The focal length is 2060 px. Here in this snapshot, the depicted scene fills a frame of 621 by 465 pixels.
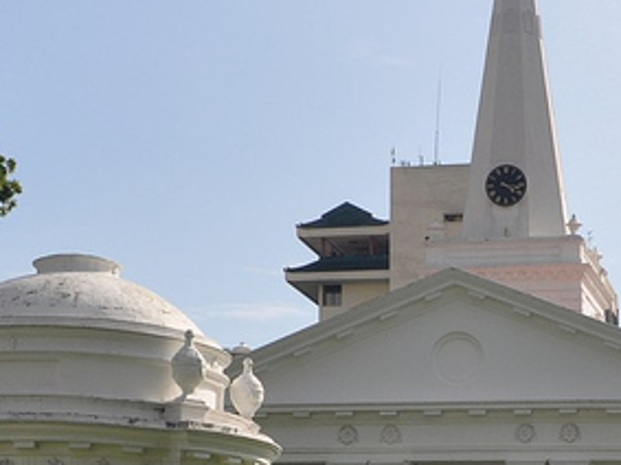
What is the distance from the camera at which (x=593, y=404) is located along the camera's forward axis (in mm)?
41444

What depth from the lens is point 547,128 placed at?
2064 inches

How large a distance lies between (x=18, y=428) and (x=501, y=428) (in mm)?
21536

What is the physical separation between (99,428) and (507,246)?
29663mm

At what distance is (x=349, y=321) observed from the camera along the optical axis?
141ft

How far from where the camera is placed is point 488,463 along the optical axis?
42.4m

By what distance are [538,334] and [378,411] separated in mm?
3665

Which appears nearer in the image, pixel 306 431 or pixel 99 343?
pixel 99 343

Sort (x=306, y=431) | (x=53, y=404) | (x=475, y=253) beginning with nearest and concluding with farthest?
(x=53, y=404), (x=306, y=431), (x=475, y=253)

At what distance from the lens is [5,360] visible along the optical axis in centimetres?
2256

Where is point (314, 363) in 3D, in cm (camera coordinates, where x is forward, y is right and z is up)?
(4341, 10, -275)

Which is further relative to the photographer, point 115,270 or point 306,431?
point 306,431

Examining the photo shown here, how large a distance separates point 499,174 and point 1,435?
30982mm

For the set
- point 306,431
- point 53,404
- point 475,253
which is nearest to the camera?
point 53,404

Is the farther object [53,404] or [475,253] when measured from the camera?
[475,253]

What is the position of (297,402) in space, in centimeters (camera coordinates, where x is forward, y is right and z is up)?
(4309, -27, -355)

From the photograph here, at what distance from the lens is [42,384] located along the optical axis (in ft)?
73.6

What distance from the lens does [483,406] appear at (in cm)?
4193

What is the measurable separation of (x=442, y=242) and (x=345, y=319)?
9475 millimetres

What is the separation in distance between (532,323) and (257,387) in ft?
61.1

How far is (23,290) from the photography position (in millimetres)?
23059

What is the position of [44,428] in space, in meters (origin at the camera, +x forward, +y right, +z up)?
(21.80, -2.78, -2.06)

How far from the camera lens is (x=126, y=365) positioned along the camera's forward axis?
22.8 m
